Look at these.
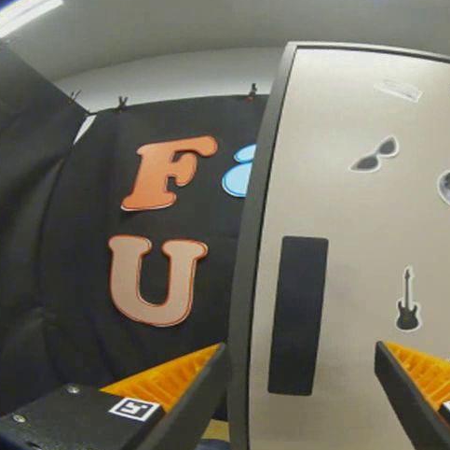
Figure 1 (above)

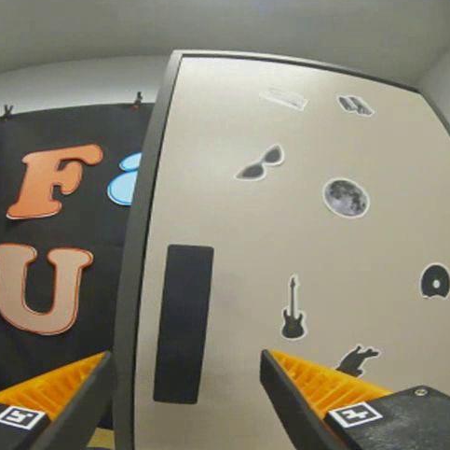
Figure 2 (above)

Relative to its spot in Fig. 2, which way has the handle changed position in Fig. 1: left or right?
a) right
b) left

a

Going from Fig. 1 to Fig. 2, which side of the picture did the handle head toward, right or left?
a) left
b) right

a

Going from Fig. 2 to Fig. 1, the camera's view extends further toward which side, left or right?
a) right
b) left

b

